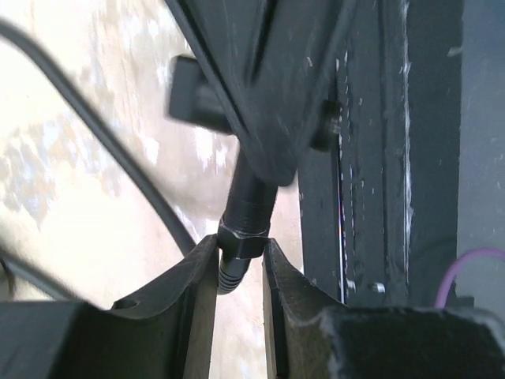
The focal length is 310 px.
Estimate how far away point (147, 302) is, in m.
0.07
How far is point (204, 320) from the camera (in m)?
0.10
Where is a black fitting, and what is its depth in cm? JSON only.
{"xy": [245, 225], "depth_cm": 12.5}
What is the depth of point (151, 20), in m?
0.28
